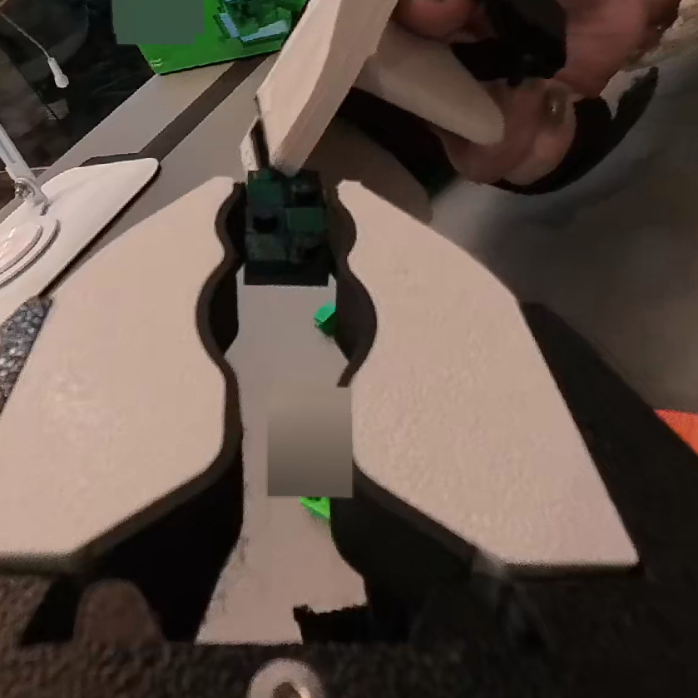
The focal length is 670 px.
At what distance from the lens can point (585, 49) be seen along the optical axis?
222 mm

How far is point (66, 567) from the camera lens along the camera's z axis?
0.064 meters

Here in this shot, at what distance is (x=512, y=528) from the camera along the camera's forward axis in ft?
0.236

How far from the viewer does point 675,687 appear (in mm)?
63

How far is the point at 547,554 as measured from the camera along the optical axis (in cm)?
7.0

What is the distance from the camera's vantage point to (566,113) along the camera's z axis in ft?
0.692

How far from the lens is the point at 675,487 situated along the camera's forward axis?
0.253 ft

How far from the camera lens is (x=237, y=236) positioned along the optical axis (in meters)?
0.118

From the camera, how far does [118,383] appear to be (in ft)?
0.265
